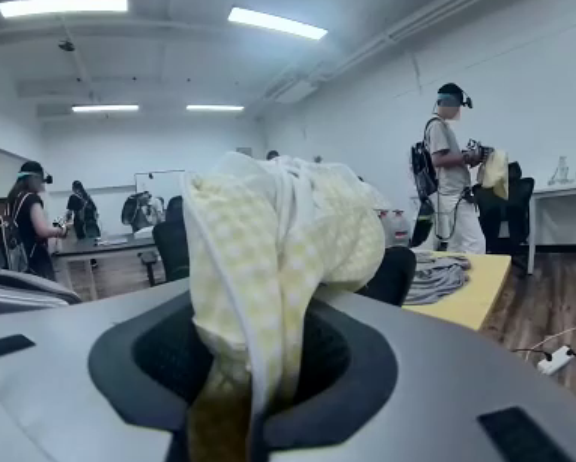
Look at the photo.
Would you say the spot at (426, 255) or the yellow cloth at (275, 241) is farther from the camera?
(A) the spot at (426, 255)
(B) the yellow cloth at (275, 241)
(A)
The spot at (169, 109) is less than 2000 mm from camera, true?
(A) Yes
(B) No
(B)
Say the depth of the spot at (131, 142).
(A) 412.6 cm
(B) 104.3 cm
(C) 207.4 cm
(A)
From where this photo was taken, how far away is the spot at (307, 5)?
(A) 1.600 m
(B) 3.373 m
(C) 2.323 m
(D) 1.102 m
(C)
